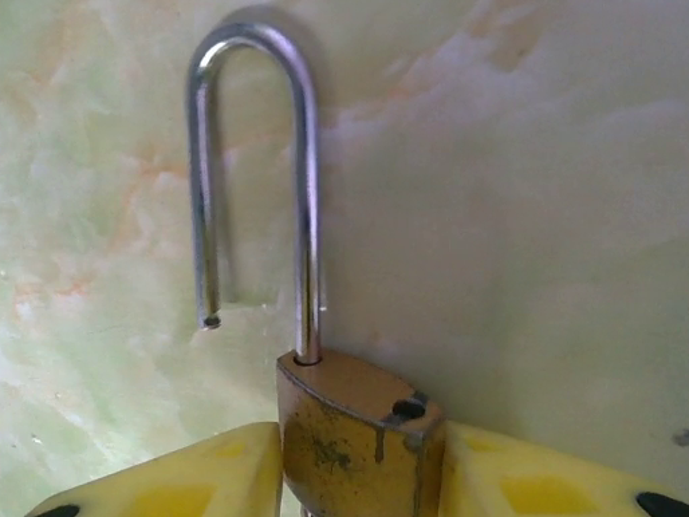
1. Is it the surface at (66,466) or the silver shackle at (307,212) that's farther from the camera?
The surface at (66,466) is further.
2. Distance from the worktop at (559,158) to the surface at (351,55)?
Somewhere around 3.2 centimetres.
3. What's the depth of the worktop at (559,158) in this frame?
It's roughly 6.7 centimetres from the lens.
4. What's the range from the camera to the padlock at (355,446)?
The padlock at (355,446) sits about 7.9 centimetres away.
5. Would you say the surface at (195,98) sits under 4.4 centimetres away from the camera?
No
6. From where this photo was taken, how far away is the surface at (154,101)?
Its depth is about 9.1 centimetres.
